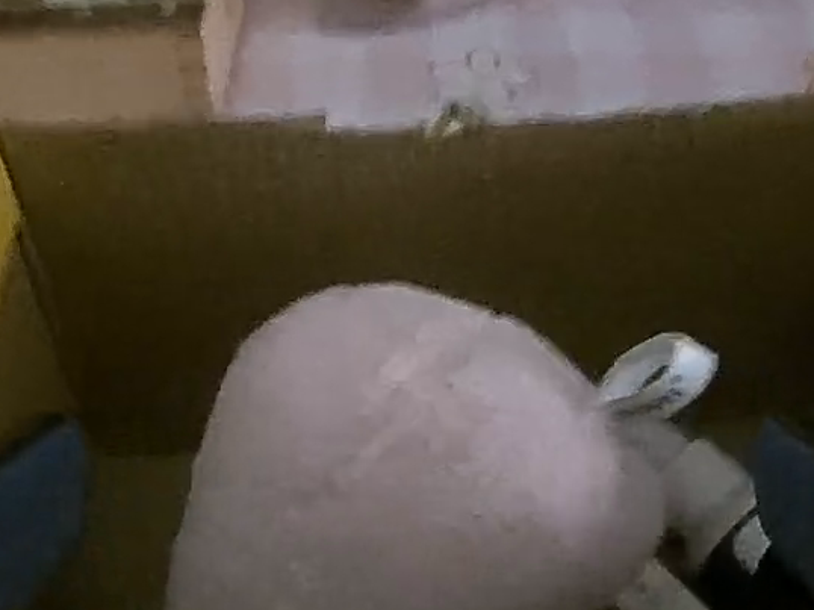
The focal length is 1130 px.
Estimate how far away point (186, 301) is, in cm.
24.9
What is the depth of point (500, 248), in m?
0.24
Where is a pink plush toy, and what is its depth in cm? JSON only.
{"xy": [416, 504], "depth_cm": 16.5}
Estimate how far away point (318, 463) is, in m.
0.17
